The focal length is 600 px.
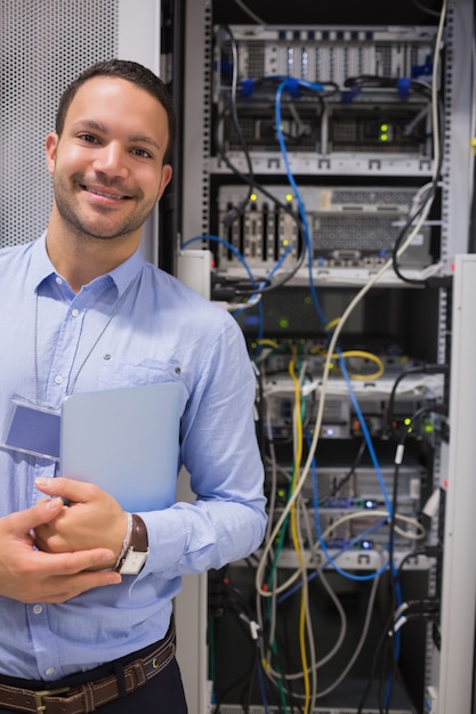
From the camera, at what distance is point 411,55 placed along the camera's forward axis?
5.74ft

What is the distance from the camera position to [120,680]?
100 centimetres

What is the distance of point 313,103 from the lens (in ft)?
5.93

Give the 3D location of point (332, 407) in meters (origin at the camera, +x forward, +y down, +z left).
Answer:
(1.89, 0.16, -0.30)

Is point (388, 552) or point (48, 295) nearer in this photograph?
point (48, 295)

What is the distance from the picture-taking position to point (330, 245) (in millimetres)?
1865

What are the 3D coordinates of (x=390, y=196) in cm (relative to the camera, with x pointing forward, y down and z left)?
(184, -49, -47)

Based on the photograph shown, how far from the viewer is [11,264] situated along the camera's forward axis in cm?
111

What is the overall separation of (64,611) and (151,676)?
212mm

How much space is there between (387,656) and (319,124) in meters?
1.77

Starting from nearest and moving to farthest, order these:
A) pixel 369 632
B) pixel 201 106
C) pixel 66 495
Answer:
1. pixel 66 495
2. pixel 201 106
3. pixel 369 632

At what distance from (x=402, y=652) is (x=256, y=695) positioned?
537mm

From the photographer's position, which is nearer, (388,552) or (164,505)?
(164,505)

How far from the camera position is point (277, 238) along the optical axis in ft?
6.02

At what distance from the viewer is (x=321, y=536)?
182cm

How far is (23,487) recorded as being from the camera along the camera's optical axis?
99 centimetres

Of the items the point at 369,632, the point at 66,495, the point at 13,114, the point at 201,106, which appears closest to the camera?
the point at 66,495

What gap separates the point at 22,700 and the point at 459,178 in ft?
5.41

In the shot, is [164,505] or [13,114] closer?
[164,505]

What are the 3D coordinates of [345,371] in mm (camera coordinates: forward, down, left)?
(1781, 43, -320)

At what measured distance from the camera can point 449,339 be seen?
5.59 ft

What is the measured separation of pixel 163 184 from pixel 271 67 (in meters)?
0.85

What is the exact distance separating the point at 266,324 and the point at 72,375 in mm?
1249
